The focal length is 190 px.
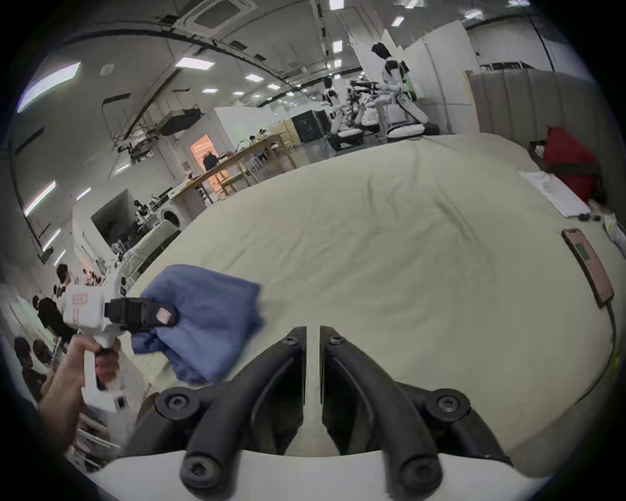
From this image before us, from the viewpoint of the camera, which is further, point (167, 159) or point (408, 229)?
point (167, 159)

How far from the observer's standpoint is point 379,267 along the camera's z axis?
0.250 metres

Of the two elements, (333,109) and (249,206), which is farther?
(333,109)

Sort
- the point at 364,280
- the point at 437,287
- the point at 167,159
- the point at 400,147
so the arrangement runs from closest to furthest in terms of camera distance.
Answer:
the point at 437,287 < the point at 364,280 < the point at 400,147 < the point at 167,159

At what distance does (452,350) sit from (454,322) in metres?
0.031

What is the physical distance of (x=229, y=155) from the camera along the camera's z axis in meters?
1.811

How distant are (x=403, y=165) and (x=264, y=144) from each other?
1.582m

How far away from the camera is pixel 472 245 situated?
0.204 m

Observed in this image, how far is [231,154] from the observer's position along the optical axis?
180.8 centimetres

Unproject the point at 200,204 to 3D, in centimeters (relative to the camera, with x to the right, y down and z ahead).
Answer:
(-183.1, -75.2, 259.3)

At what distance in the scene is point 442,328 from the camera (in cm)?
15.3

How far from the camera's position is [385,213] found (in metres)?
0.344

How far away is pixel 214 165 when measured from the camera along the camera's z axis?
2229 millimetres

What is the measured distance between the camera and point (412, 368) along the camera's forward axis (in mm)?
139

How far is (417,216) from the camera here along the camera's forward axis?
0.300 meters

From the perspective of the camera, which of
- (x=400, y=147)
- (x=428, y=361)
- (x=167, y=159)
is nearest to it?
(x=428, y=361)

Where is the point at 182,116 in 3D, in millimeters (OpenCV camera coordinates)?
(-4506, -4622, 4191)

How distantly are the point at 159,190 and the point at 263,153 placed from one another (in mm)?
4380

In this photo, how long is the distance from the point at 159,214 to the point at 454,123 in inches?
190.90

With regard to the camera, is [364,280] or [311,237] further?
[311,237]

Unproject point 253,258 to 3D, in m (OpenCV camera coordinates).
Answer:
(-0.131, 0.017, 0.395)

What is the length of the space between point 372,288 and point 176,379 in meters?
0.354

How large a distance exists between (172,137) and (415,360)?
9.134 metres
